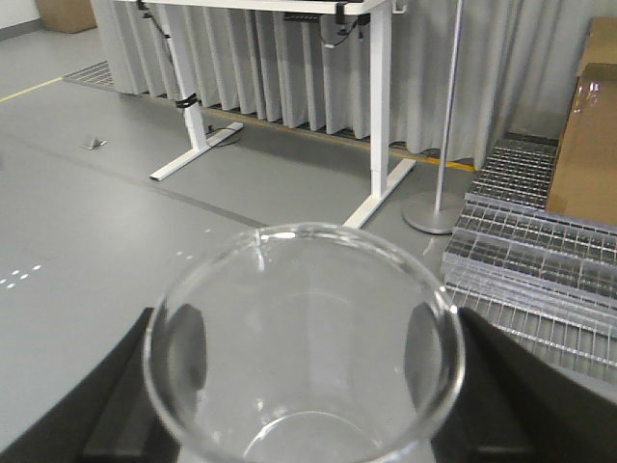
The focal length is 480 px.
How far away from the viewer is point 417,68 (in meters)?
2.088

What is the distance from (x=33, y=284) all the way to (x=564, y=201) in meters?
1.852

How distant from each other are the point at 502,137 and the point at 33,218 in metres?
2.109

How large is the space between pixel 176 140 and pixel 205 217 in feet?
2.687

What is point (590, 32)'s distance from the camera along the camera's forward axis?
1627 millimetres

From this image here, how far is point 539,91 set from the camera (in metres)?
2.000

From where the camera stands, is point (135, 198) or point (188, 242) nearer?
point (188, 242)

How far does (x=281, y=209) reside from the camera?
2046 millimetres

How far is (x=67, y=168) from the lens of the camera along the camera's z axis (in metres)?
2.497

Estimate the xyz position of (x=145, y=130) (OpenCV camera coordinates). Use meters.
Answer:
(-0.950, -0.499, 2.817)

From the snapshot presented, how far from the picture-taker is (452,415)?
0.314 ft

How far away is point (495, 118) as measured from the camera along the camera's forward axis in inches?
80.75

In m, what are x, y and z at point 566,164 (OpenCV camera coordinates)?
(0.773, -0.152, 1.429)

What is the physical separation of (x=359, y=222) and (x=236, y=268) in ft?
5.647

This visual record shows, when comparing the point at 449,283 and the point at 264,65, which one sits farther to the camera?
the point at 264,65

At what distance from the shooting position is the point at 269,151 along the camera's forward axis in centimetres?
248.5

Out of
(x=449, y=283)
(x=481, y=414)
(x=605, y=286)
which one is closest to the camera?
(x=481, y=414)
